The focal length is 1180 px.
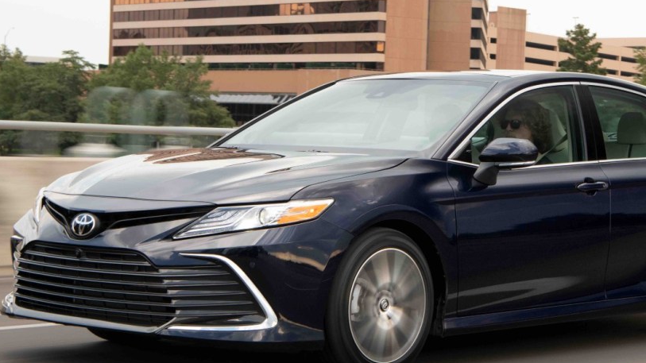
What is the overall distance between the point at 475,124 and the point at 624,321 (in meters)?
2.56

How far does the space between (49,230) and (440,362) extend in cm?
206

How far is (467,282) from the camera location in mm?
5607

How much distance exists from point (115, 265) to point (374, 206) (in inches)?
45.2

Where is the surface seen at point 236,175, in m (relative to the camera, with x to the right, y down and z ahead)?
(-0.38, -0.02, 5.16)

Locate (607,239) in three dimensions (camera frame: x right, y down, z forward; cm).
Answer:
(151, 31, 624)

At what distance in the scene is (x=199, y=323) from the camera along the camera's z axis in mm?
4912

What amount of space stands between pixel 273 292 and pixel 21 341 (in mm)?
2142

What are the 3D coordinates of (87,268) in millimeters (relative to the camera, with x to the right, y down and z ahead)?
(-1002, 373, 5041)

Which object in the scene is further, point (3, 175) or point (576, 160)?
point (3, 175)

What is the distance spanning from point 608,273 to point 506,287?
2.66 ft

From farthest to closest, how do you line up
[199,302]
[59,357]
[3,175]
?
[3,175]
[59,357]
[199,302]

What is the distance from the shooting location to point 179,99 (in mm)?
14318

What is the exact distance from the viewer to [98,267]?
16.4 ft

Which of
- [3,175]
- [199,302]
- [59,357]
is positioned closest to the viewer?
[199,302]

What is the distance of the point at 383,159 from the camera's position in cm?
554

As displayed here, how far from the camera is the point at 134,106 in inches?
501

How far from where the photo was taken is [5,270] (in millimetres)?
10178

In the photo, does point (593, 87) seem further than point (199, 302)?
Yes

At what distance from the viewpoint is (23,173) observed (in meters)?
10.5

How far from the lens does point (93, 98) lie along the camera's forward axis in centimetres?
1393

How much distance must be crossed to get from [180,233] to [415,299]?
3.93 feet
